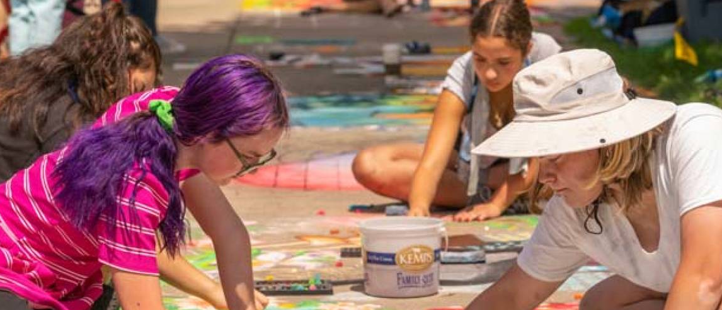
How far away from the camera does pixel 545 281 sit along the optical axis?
3956 millimetres

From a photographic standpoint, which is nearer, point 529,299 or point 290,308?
point 529,299

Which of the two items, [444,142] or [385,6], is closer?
[444,142]

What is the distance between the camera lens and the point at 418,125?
8703 mm

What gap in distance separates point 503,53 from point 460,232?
755 mm

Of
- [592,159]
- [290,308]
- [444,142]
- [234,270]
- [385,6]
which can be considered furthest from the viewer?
[385,6]

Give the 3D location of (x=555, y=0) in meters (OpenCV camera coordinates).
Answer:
(1.82, -1.44, 16.25)

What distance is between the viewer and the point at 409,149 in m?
6.84

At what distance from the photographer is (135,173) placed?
3.84 metres

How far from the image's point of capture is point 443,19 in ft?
48.0

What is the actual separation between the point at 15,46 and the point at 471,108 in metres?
3.15

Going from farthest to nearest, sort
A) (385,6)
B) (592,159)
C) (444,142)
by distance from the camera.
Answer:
(385,6) → (444,142) → (592,159)

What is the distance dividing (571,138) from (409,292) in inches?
68.0

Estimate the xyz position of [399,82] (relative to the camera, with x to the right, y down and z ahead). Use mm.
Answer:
(230, -439, 10484)

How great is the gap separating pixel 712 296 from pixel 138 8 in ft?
26.4

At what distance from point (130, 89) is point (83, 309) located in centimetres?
59

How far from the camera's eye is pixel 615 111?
364 cm

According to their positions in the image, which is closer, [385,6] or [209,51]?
[209,51]

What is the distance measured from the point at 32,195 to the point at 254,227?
7.75ft

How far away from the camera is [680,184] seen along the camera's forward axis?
11.9 feet

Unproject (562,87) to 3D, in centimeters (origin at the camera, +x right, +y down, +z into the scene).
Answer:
(42, -14, 364)

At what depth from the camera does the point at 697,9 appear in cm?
1132

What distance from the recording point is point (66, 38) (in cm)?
455
